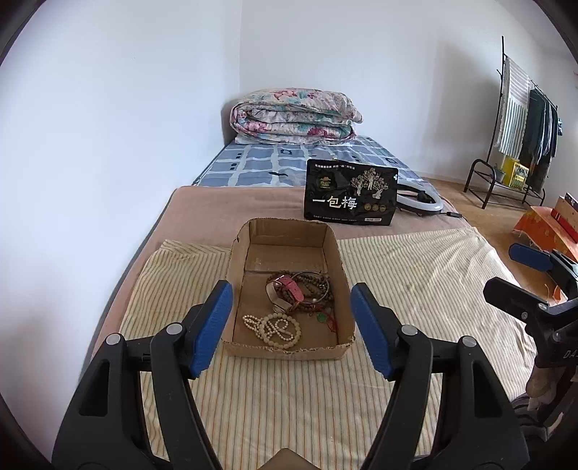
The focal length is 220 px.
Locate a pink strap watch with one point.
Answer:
[296,291]

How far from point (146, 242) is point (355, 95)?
1.669 m

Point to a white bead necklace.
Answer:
(276, 327)

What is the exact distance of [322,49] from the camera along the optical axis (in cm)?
122.4

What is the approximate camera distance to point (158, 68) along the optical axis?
39.2 cm

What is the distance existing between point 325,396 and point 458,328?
0.275m

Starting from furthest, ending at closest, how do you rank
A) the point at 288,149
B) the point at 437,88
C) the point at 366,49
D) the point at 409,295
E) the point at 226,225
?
the point at 437,88
the point at 366,49
the point at 288,149
the point at 226,225
the point at 409,295

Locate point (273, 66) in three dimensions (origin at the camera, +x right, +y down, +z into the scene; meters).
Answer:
(-0.121, -1.171, 1.301)

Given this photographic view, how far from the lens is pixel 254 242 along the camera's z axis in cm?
45.8

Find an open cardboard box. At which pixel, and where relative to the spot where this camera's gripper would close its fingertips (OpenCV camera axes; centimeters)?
[336, 253], offset (8.1, 0.8, 24.8)

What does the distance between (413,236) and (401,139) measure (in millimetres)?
1525

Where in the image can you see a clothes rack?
[520,119]

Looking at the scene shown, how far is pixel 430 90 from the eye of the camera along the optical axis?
1.352 m

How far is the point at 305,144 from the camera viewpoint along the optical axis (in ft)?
3.953

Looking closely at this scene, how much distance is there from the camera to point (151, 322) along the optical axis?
0.952ft

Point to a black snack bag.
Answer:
[350, 197]

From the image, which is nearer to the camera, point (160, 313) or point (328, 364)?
point (328, 364)

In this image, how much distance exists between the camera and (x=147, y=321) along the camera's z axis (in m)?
0.289

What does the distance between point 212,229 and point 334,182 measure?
0.310 m

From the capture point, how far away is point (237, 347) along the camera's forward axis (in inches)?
9.16

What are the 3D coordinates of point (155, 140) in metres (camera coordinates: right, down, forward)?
(-0.356, -0.232, 0.481)

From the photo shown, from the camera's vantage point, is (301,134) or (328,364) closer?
(328,364)

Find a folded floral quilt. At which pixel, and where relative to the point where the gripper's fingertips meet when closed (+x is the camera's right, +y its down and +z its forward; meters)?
(294, 115), offset (0.028, -0.652, 0.986)
